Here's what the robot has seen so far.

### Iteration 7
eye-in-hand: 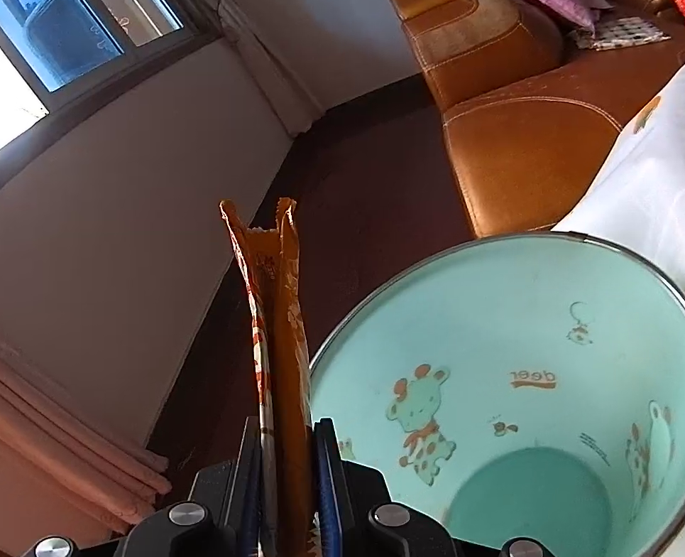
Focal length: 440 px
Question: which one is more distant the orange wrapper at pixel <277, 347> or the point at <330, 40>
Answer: The point at <330, 40>.

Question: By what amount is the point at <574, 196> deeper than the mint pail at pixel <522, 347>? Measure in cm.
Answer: 39.2 cm.


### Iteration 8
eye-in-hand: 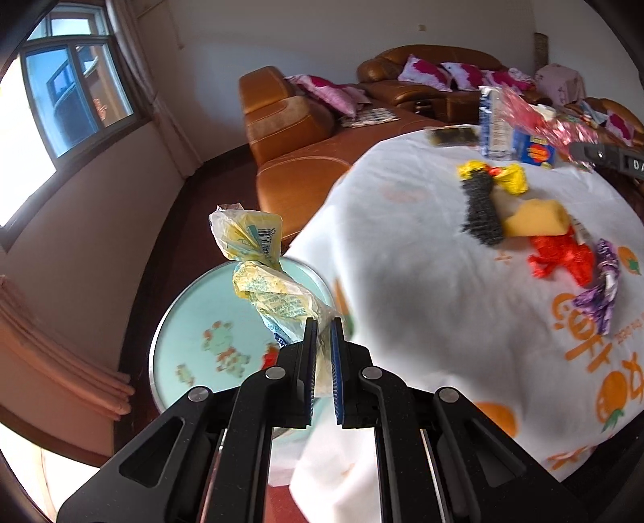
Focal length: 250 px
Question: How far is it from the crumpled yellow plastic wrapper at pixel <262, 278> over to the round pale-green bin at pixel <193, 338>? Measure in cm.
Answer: 24.0 cm.

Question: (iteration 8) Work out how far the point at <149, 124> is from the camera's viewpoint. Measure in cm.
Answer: 153.4 cm.

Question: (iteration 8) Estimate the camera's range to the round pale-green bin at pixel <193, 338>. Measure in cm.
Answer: 29.4 cm.

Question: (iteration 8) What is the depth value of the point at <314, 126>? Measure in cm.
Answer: 106.4 cm.

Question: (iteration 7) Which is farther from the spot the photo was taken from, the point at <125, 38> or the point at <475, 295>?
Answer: The point at <125, 38>.

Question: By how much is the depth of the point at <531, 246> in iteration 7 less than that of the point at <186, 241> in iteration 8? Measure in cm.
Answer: 133.6 cm.

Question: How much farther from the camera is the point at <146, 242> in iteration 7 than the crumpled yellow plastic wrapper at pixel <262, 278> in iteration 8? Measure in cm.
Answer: 113.5 cm.

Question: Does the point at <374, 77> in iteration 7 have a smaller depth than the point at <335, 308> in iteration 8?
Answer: No.

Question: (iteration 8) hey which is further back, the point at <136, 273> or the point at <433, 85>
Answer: The point at <433, 85>.

